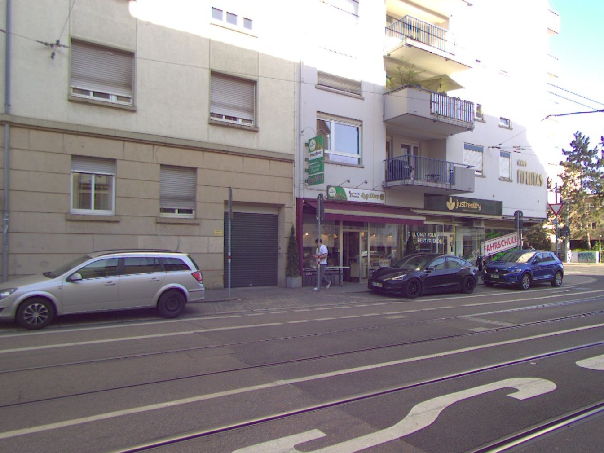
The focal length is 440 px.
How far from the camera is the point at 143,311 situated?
10558mm

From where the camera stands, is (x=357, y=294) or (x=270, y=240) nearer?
(x=357, y=294)

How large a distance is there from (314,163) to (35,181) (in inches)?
348

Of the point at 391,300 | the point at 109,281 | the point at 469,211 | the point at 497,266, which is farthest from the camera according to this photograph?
the point at 469,211

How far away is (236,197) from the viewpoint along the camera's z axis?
15.5 metres

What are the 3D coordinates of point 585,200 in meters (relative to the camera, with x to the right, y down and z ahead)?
(42.78, -3.84, 65.86)

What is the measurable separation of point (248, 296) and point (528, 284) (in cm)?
1227

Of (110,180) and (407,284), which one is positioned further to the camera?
(407,284)

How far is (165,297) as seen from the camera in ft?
33.8

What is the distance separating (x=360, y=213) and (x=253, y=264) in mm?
4655

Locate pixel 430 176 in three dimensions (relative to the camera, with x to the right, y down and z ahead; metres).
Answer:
(5.47, -2.02, 18.66)

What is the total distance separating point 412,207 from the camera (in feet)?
66.2

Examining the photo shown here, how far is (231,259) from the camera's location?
15.7 meters

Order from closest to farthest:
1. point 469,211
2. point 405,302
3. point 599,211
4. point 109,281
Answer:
point 109,281
point 405,302
point 469,211
point 599,211

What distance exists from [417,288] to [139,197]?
31.0 ft

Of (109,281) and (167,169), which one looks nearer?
(109,281)

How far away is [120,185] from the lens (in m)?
13.5

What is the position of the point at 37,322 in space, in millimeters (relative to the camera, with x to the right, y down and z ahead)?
(-5245, 1825, 8864)

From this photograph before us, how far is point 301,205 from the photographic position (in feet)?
56.7

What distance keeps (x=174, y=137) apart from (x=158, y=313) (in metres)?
6.17

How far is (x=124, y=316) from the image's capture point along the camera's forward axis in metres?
9.94

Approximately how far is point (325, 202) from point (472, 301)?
7183 millimetres

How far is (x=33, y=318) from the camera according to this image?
8.90 meters
